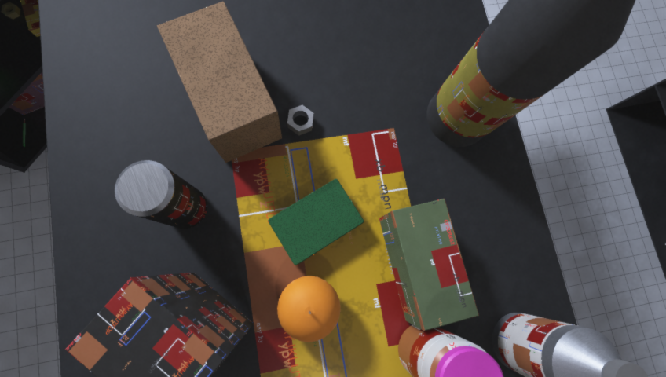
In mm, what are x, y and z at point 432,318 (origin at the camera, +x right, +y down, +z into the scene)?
(105, 138, 402)

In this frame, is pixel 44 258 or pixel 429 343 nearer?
pixel 429 343

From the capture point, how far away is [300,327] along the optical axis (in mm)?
403

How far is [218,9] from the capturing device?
43.4 centimetres

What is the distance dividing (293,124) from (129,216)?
0.23m

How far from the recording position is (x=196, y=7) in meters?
0.53

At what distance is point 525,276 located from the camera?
19.50 inches

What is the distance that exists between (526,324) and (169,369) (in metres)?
0.37

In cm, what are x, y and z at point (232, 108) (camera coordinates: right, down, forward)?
(-10.9, -8.6, 41.2)

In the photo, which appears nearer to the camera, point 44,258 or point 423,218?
point 423,218

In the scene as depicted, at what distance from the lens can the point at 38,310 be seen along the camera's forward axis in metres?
1.23

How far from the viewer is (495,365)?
0.33 meters

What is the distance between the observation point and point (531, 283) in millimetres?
494

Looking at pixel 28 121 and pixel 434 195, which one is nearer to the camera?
pixel 434 195

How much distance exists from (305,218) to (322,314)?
0.12 metres

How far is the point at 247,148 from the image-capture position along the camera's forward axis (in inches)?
18.92

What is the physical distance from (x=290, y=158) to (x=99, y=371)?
305 millimetres
